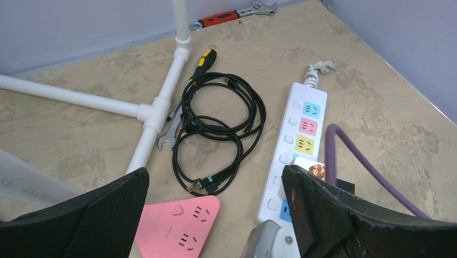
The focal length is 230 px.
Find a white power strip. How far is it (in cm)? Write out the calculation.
Position in the image: (298, 140)
Edge pixels: (278, 138), (318, 148)
Span in the image = sqrt((318 - 278)^2 + (148 - 138)^2) = 41 px
True span: about 7.7 cm
Distance = focal length * true span / span in the image = 230 * 7.7 / 41 = 43.2 cm
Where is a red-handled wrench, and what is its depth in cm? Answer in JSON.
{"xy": [232, 13], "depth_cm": 63.0}
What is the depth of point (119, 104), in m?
0.423
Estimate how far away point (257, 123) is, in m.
0.469
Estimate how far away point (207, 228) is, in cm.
33.8
